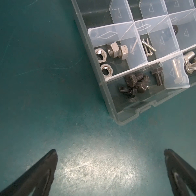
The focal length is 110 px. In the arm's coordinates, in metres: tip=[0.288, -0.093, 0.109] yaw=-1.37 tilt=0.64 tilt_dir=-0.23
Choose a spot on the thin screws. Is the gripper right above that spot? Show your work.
Thin screws: pixel (151, 48)
Going straight down, the gripper lands at: (91, 132)
Gap right in the picture ≈ 0.119 m
Gap up in the picture ≈ 0.155 m
Picture right, in the arm's axes = (cos(yaw), sin(yaw)) = (cos(-1.37), sin(-1.37)) = (0.199, -0.980)
Picture up, in the arm's axes = (-sin(yaw), cos(yaw)) = (0.980, 0.199)
Move = gap right · picture right + gap up · picture up = 0.119 · (0.199, -0.980) + 0.155 · (0.980, 0.199) = (0.176, -0.086) m
New position = tip + move = (0.288, -0.093) + (0.176, -0.086) = (0.464, -0.179) m
Distance to move = √(0.176² + (-0.086)²) = 0.196 m
Lined up (within 0.02 m)? 0.196 ≥ 0.02, so no
